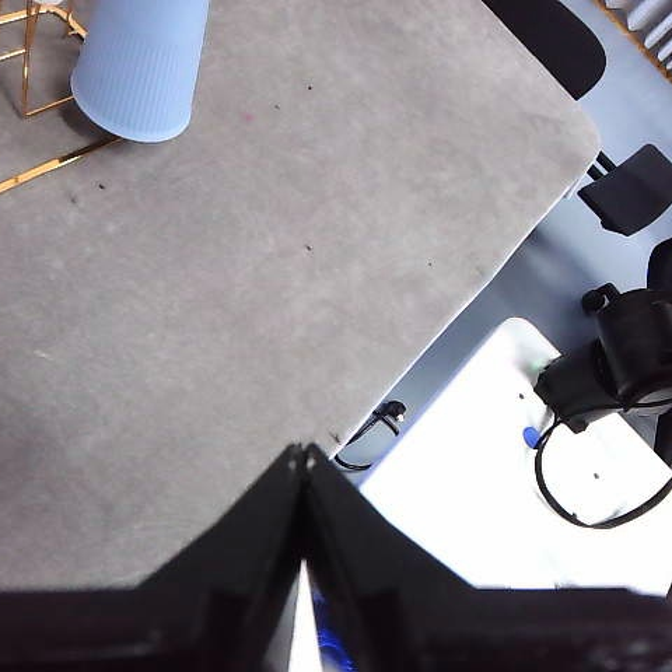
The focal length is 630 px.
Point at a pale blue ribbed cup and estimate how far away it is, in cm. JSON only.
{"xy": [133, 77], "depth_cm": 40.1}
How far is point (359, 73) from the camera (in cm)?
65.1
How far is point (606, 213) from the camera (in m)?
1.397
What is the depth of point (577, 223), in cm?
205.8
